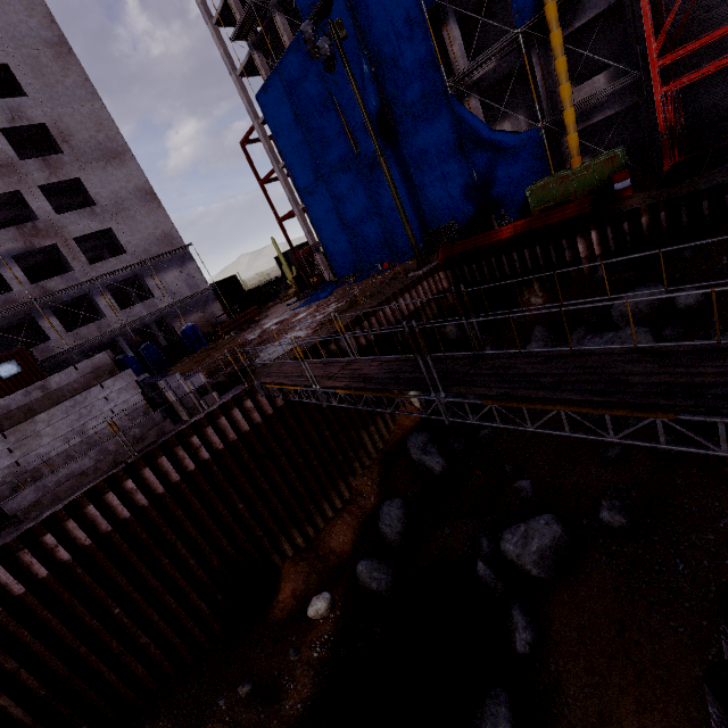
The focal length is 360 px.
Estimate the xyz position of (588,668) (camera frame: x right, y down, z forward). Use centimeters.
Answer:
(425, 576, 689)

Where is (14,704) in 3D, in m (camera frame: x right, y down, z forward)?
(-8.36, 8.15, 8.70)

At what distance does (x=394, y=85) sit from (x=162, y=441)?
75.0ft

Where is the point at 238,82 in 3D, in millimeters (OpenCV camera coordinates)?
(-11223, -25137, 32500)

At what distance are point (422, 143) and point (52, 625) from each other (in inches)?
1037

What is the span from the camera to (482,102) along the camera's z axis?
24.1 m

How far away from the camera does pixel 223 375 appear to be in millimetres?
16406

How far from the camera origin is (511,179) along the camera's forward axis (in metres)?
19.5

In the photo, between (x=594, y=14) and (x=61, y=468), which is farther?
(x=594, y=14)

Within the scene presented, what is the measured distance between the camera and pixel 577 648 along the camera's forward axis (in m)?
7.18

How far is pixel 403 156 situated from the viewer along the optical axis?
2339 centimetres

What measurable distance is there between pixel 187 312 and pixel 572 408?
3467cm

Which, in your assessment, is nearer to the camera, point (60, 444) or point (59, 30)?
point (60, 444)

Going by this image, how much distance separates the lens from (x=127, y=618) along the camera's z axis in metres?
10.1

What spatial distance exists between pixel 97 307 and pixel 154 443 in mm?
30315

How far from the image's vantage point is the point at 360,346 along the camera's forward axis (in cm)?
1562

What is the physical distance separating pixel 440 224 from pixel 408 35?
32.5ft

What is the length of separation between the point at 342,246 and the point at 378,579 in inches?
1045

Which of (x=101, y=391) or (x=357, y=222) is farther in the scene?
(x=357, y=222)

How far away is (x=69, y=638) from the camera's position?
936cm

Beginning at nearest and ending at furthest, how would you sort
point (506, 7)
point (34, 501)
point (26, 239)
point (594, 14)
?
point (34, 501)
point (594, 14)
point (506, 7)
point (26, 239)

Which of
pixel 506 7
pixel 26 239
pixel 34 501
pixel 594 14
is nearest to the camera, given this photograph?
pixel 34 501

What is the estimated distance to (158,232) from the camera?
1257 inches
